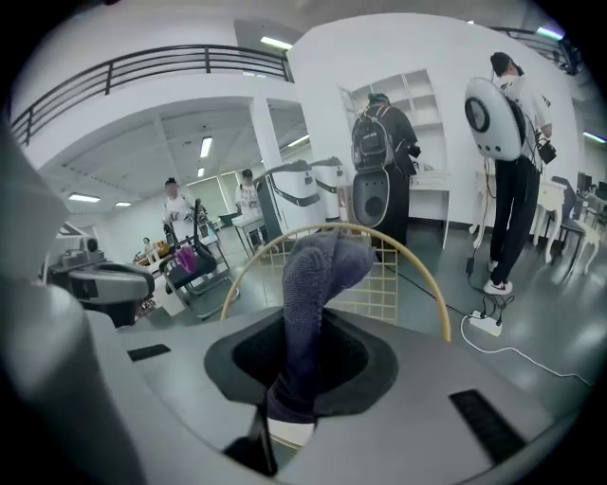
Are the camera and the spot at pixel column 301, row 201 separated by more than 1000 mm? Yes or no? Yes
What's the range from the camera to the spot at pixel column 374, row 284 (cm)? 108.5 cm
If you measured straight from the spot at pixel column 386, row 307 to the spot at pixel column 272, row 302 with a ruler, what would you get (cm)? 91.1 cm
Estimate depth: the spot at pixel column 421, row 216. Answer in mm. 1600 mm
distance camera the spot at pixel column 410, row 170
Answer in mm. 937 mm
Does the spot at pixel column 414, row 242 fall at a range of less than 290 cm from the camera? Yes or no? Yes
